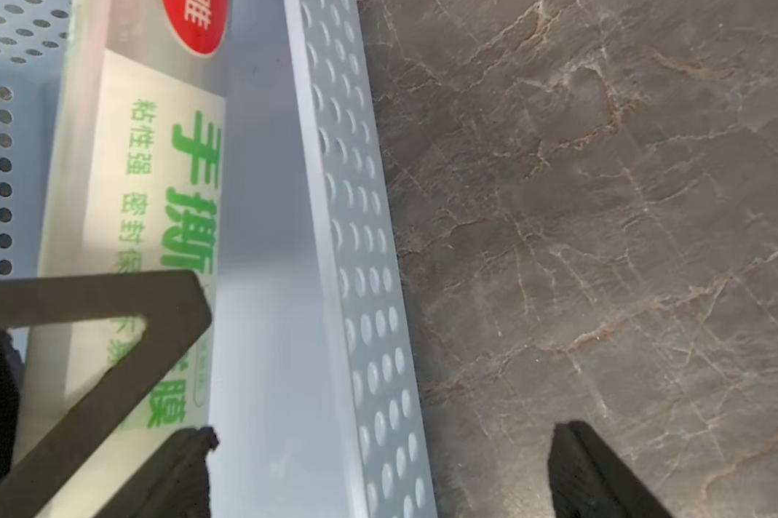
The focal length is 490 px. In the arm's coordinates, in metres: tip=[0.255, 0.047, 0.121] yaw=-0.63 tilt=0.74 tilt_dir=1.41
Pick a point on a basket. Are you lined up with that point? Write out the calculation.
Basket: pixel (337, 188)
Going straight down, the gripper lands at: (483, 373)
Offset right in the image ≈ -0.033 m
Offset up in the image ≈ 0.061 m
Image right, in the arm's axes = (cos(yaw), sin(yaw)) = (cos(-0.63), sin(-0.63)) = (0.808, -0.589)
Image up, in the arm's axes = (-sin(yaw), cos(yaw)) = (0.589, 0.808)
Move = offset right · image right + offset up · image up = -0.033 · (0.808, -0.589) + 0.061 · (0.589, 0.808) = (0.009, 0.069) m
New position = tip + move = (0.255, 0.047) + (0.009, 0.069) = (0.264, 0.116) m
Distance to move = √(0.009² + 0.069²) = 0.070 m
Lined up (within 0.02 m)? 0.070 ≥ 0.02, so no
